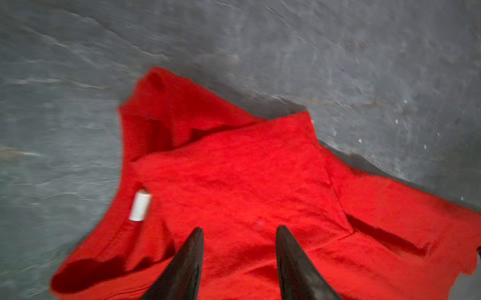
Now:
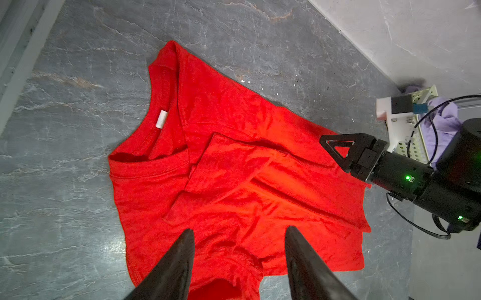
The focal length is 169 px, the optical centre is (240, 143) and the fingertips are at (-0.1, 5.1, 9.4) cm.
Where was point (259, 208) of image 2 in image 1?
out of view
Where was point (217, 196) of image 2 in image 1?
out of view
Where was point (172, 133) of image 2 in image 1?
[162, 226]
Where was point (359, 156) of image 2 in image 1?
out of view
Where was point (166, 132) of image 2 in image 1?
[153, 224]
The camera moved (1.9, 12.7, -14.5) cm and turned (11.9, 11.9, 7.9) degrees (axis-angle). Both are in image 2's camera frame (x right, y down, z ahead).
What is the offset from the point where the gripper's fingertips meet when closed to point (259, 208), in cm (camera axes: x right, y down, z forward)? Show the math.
In image 1: out of view, so can't triangulate
Depth ≈ 34.0 cm
Right of the camera ≈ 3.8 cm
Down from the camera ≈ 12.3 cm
From the fingertips = (right, down, depth) - fingertips = (3.8, 12.3, 34.0) - (-0.1, 5.1, 9.4) = (3.9, 7.2, 24.6) cm
Would closing now pinch that exact spot? no
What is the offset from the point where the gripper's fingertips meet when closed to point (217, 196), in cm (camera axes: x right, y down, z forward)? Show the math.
In image 1: out of view, so can't triangulate
Depth ≈ 29.2 cm
Right of the camera ≈ -3.9 cm
Down from the camera ≈ 8.6 cm
From the fingertips = (right, down, depth) - fingertips = (-3.9, 8.6, 29.2) - (-0.1, 5.1, 9.4) = (-3.8, 3.5, 19.8) cm
Would closing now pinch that exact spot? no
